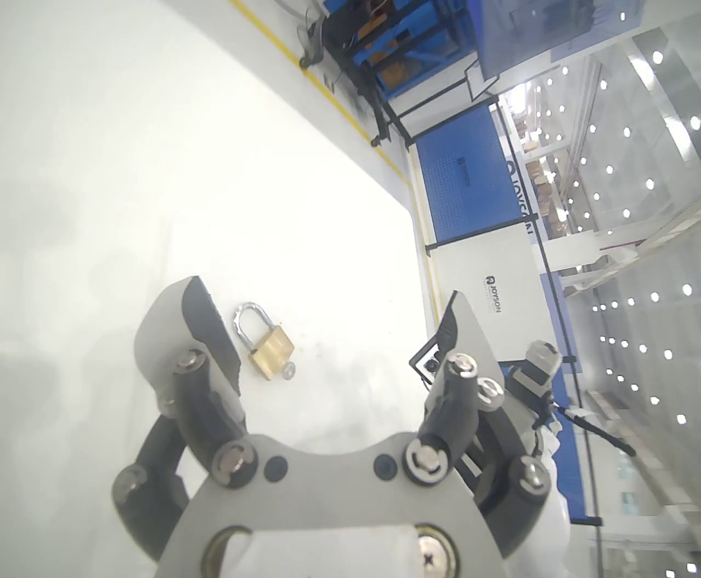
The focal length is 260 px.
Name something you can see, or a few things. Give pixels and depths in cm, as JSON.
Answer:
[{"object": "small silver key", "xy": [287, 370], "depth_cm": 28.3}, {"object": "padlock", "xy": [265, 342], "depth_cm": 26.0}]

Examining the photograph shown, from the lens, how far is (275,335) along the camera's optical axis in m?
0.274

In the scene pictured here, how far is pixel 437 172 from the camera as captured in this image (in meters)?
3.026

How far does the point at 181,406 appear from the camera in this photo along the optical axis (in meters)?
0.072

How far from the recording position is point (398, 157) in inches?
118.19

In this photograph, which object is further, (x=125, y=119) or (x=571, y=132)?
(x=571, y=132)

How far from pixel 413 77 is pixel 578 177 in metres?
3.443

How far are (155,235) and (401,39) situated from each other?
2.794 metres

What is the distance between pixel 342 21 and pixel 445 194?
6.204 feet

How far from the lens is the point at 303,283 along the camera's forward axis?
32.7 cm

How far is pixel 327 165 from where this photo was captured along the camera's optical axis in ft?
1.397

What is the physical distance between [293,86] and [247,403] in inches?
81.76

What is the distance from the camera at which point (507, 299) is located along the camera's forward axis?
2.552 m

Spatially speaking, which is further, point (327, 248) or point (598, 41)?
point (598, 41)

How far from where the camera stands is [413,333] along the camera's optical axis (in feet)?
2.031

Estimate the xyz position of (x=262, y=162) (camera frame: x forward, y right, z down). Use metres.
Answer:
(0.310, -0.092, -0.152)

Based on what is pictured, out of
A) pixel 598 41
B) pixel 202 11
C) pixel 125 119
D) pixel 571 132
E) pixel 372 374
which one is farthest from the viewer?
pixel 571 132

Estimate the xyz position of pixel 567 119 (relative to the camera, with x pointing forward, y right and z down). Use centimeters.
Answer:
(369.0, 346.0, -257.9)
